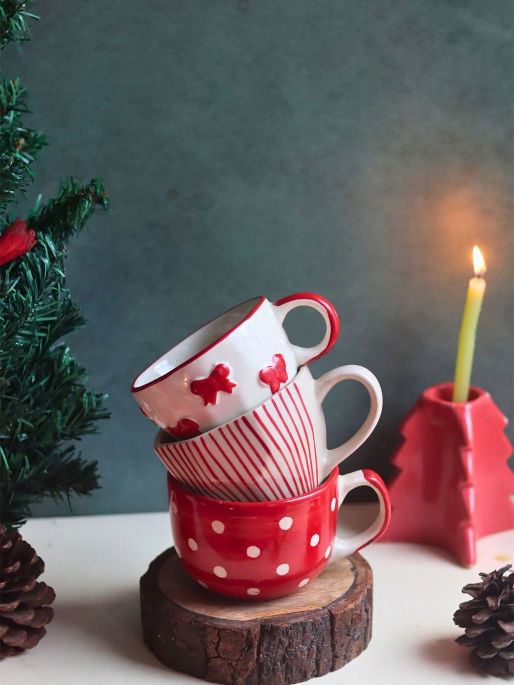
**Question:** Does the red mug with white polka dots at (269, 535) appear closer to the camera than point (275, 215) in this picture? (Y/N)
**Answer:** Y

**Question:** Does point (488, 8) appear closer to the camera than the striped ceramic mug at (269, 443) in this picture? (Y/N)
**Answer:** N

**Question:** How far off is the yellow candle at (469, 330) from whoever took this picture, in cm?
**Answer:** 74.4

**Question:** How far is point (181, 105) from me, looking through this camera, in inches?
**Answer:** 29.4

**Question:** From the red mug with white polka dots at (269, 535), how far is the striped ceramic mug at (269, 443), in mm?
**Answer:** 54

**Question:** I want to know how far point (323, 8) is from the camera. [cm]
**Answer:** 74.3

